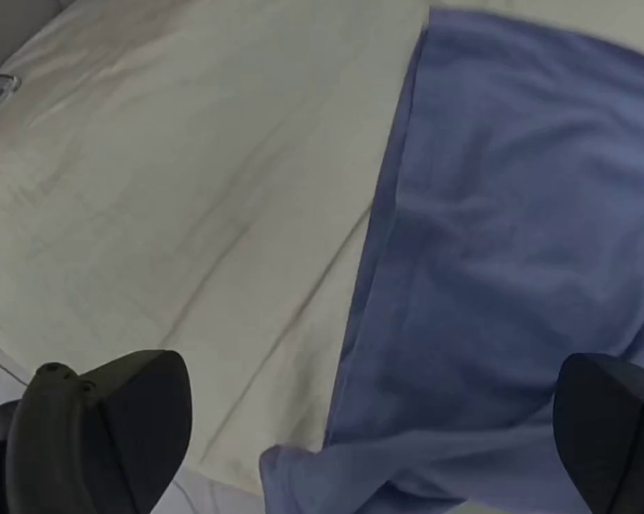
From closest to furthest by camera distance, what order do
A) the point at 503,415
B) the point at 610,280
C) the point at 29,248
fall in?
the point at 503,415
the point at 610,280
the point at 29,248

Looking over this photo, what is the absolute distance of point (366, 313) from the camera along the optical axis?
0.211m

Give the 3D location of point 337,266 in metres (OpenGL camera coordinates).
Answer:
(0.008, -0.006, -0.224)

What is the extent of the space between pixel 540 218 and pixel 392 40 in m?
0.209

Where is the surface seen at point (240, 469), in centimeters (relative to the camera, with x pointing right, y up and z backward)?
(-4.2, -10.7, -18.2)

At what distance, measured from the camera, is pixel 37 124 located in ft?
0.959

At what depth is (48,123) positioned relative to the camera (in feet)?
0.958

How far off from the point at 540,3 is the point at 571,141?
24.3 centimetres

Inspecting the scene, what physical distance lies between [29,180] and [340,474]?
0.302 m

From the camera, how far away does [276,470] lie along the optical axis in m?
0.174

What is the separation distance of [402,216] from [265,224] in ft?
0.272

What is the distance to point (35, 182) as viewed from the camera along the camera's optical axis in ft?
0.865

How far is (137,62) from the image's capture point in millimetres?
321

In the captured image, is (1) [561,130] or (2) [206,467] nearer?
(2) [206,467]

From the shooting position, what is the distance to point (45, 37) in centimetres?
36.4

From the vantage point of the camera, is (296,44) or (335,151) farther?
(296,44)

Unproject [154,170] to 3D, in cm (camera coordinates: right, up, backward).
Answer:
(-11.9, 5.6, -26.1)

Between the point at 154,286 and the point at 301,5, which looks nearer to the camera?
the point at 154,286

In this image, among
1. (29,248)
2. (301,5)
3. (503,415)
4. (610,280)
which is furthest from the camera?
(301,5)

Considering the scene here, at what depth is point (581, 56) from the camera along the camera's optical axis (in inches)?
11.60

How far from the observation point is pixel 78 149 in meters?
0.276

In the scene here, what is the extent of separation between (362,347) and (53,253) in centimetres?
21.1

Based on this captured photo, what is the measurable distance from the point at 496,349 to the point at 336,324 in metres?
0.087
